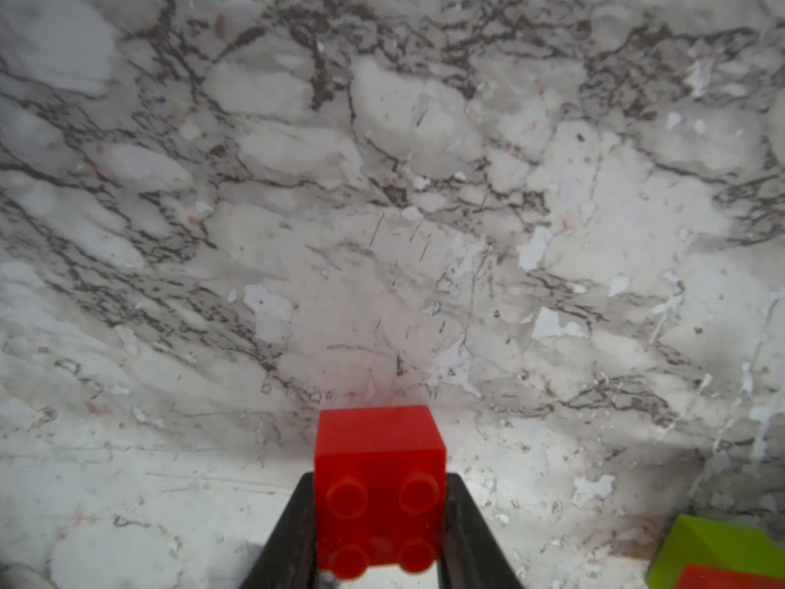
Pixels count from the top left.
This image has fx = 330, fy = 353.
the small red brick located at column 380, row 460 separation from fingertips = 0.024 m
